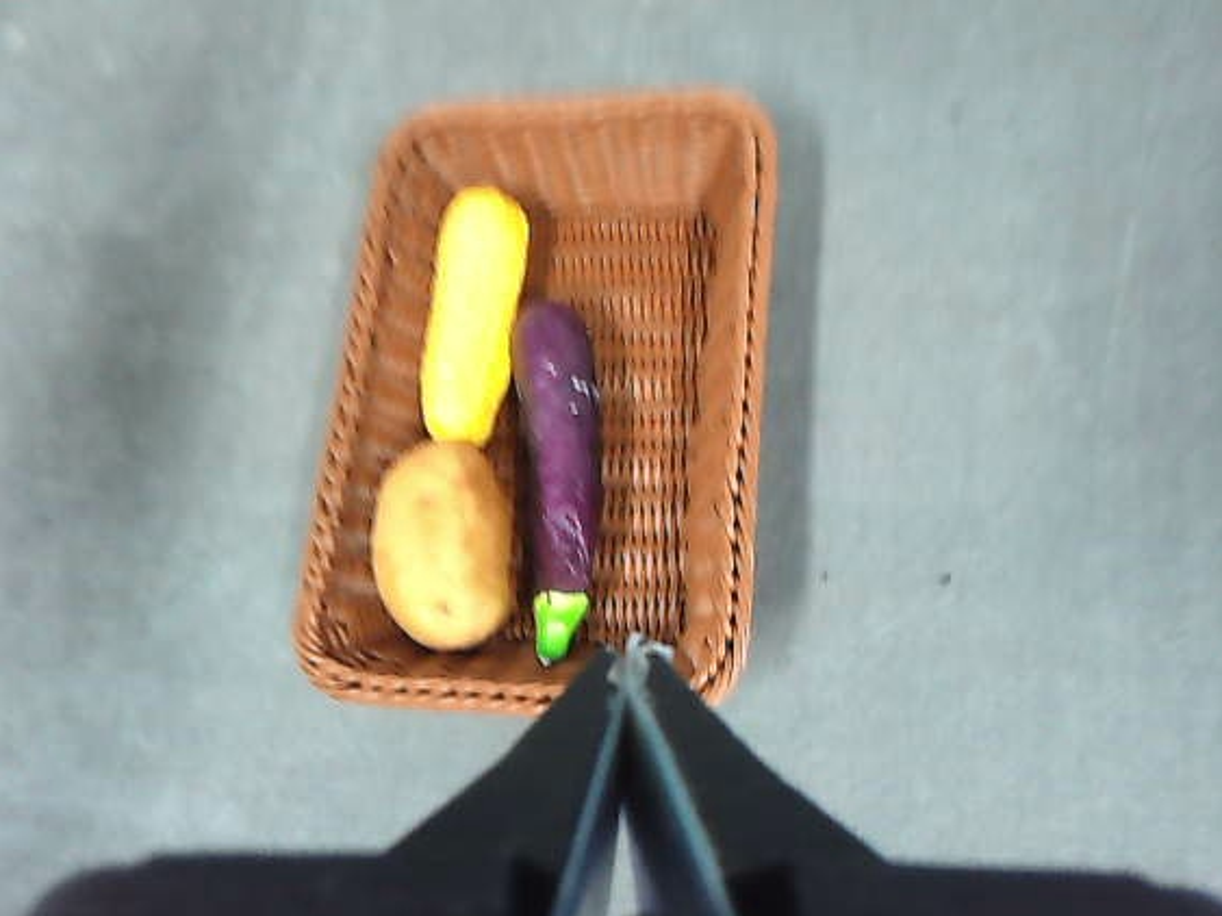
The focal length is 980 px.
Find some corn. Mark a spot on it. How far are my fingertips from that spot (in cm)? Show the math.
Where the fingertips would meet: pixel (637, 670), depth ~ 13.4 cm
Corn: pixel (474, 311), depth ~ 46.2 cm
Forward = object depth - fingertip depth = 46.2 - 13.4 = 32.8 cm
Right of the fingertips ~ -7.7 cm
Down from the fingertips ~ -10.6 cm
Total distance = sqrt(forward**2 + right**2 + down**2) = sqrt(32.8**2 + (-7.7)**2 + (-10.6)**2) = 35.3 cm
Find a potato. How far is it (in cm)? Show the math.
Location: (443, 543)
Edge pixels: (442, 443), (442, 650)
Size in the image = 650 - 443 = 207 px
Physical size ~ 9.0 cm
Depth = focal length * physical size / size in the image = 980 * 9.0 / 207 = 42.6 cm
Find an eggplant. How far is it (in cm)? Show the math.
Location: (561, 452)
Edge pixels: (550, 302), (575, 637)
Size in the image = sqrt((575 - 550)**2 + (637 - 302)**2) = 336 px
Physical size ~ 15.6 cm
Depth = focal length * physical size / size in the image = 980 * 15.6 / 336 = 45.5 cm
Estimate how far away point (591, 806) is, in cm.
9.0
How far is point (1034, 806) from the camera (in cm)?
41.5
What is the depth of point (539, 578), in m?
0.432
